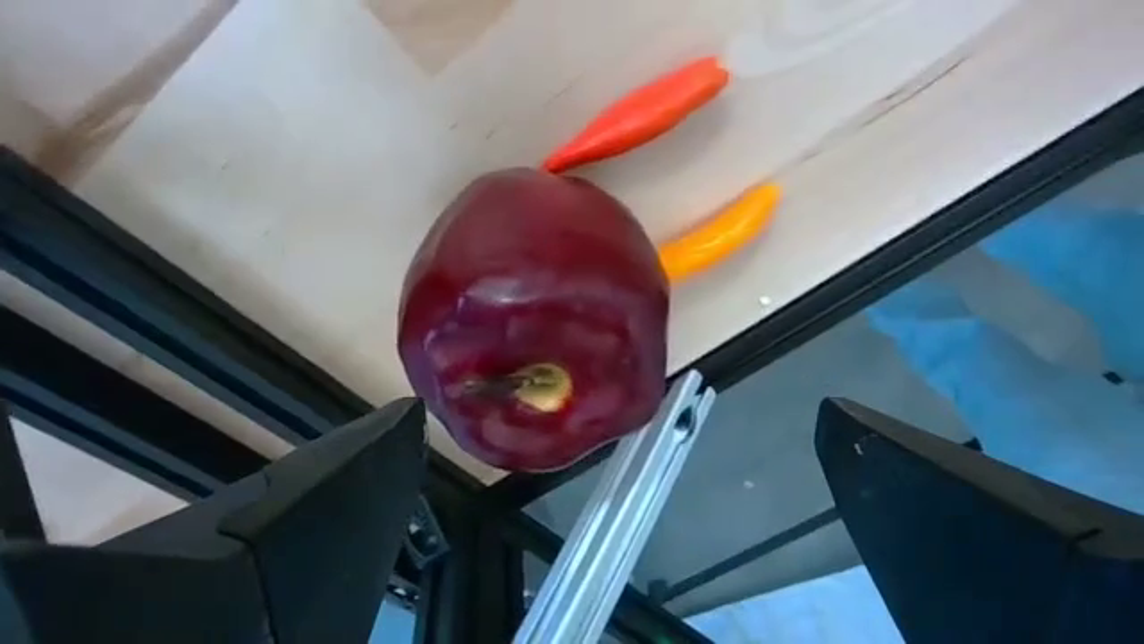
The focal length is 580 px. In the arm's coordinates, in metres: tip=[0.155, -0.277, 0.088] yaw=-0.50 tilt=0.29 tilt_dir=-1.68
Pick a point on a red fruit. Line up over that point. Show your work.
Red fruit: pixel (533, 294)
Going straight down, the gripper lands at: (607, 343)
Error right in the image ~ -0.017 m
Error up in the image ~ 0.011 m
Image right, in the arm's axes = (cos(yaw), sin(yaw)) = (cos(-0.50), sin(-0.50)) = (0.878, -0.479)
Image up, in the arm's axes = (-sin(yaw), cos(yaw)) = (0.479, 0.878)
Move = error right * image right + error up * image up = -0.017 * (0.878, -0.479) + 0.011 * (0.479, 0.878) = (-0.010, 0.018) m
New position = tip + move = (0.155, -0.277) + (-0.010, 0.018) = (0.145, -0.259) m
Distance to move = sqrt((-0.010)**2 + 0.018**2) = 0.021 m
Lined up before moving (within 0.02 m)? 0.021 >= 0.02, so no
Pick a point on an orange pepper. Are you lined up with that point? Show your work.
Orange pepper: pixel (656, 106)
Going straight down, the gripper lands at: (607, 343)
Error right in the image ~ 0.024 m
Error up in the image ~ 0.034 m
Image right, in the arm's axes = (cos(yaw), sin(yaw)) = (cos(-0.50), sin(-0.50)) = (0.878, -0.479)
Image up, in the arm's axes = (-sin(yaw), cos(yaw)) = (0.479, 0.878)
Move = error right * image right + error up * image up = 0.024 * (0.878, -0.479) + 0.034 * (0.479, 0.878) = (0.037, 0.018) m
New position = tip + move = (0.155, -0.277) + (0.037, 0.018) = (0.192, -0.259) m
Distance to move = sqrt(0.037**2 + 0.018**2) = 0.041 m
Lined up (within 0.02 m)? 0.041 >= 0.02, so no
